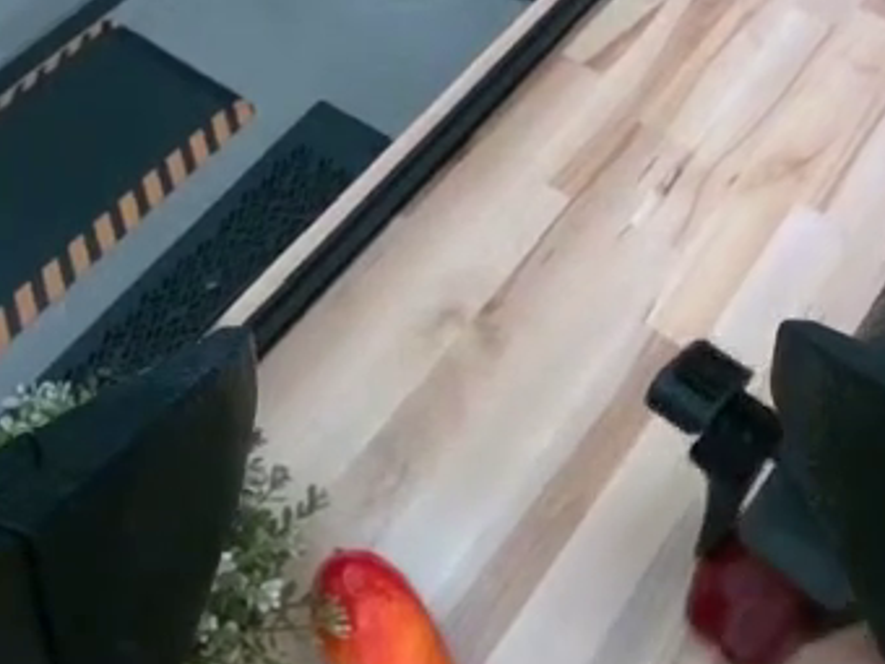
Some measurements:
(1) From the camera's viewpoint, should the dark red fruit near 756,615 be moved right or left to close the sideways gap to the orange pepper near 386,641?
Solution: Left
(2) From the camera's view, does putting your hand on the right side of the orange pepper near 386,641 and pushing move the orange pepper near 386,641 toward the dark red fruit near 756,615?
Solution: No
